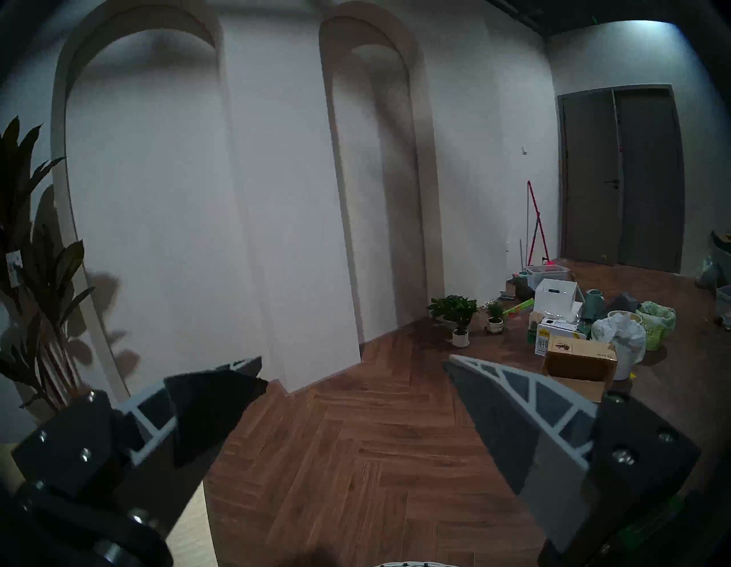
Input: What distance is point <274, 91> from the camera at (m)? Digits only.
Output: 1.242
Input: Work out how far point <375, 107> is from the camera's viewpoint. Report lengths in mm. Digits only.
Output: 1763
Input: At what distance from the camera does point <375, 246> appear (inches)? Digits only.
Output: 76.1
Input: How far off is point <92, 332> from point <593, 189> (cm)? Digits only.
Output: 477.9
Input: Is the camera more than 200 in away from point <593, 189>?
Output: no
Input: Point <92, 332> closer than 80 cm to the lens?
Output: no
